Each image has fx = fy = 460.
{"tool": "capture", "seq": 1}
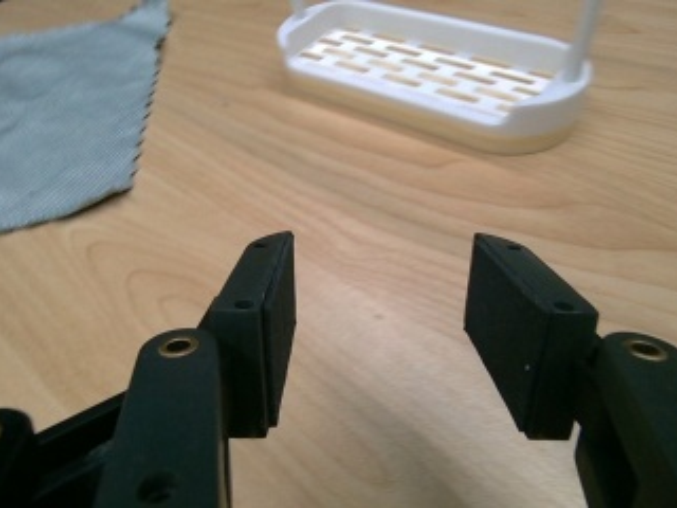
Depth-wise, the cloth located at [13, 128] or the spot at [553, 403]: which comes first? spot at [553, 403]
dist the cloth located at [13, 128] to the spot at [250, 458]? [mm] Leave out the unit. 249
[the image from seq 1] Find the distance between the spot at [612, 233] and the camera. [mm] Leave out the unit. 169
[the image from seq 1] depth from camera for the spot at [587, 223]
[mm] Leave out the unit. 174
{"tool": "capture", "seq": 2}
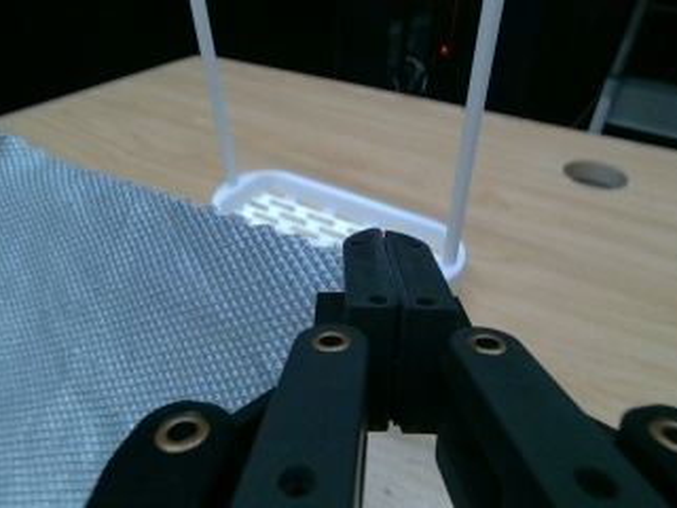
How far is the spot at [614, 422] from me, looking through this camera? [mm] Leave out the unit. 195
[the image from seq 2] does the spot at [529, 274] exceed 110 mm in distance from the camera yes
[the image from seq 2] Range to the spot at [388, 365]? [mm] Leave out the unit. 81
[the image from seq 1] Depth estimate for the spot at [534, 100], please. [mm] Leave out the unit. 187
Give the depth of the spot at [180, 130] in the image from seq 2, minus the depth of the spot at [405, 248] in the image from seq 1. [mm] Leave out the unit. 277
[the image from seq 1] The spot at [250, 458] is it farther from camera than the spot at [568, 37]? no
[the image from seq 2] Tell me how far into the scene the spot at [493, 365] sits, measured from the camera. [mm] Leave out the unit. 66
